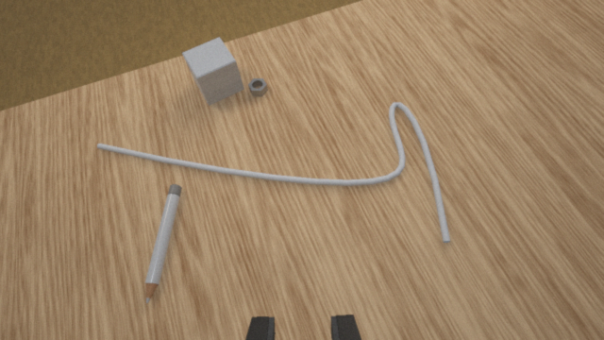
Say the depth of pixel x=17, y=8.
Depth: 1915 mm.
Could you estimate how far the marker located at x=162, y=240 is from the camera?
Roughly 325 mm.
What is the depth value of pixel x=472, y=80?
408 mm from the camera.
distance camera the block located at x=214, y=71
The depth is 381 mm.
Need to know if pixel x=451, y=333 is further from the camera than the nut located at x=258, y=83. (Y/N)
N.
